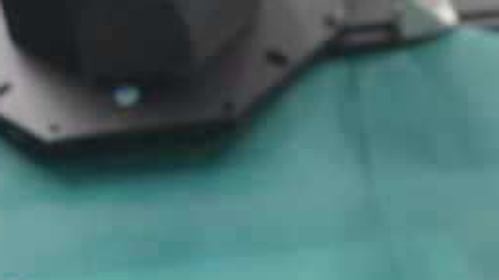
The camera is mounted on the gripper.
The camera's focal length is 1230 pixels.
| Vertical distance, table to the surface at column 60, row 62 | 2.4 centimetres |
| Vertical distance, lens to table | 38.4 centimetres |
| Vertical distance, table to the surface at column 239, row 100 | 1.7 centimetres |
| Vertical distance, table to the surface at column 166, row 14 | 5.0 centimetres |
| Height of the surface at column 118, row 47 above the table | 3.6 centimetres |
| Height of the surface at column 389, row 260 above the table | 0.0 centimetres |
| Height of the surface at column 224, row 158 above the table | 0.0 centimetres |
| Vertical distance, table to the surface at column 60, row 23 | 4.6 centimetres |
